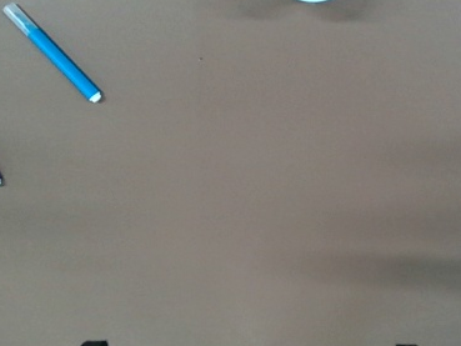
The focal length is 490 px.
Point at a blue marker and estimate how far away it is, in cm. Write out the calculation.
Pixel: (20, 19)
Opposite edges: (7, 5), (99, 100)
Apparent span = √((99 − 7)² + (100 − 5)²) = 132 px
Real span ≈ 13.8 cm
Depth = focal length × real span ÷ apparent span = 490 × 13.8 ÷ 132 = 51.2 cm
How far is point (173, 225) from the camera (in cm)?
61.0
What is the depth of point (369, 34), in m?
0.542
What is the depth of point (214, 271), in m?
0.631
